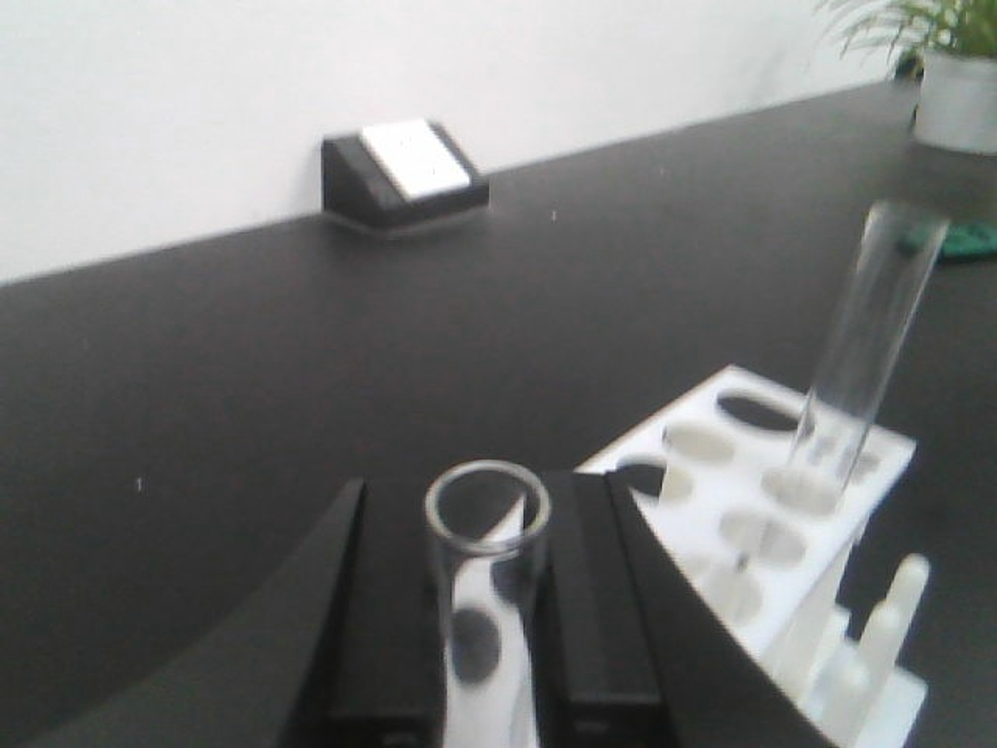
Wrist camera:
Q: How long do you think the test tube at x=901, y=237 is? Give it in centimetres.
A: Roughly 9.2 cm
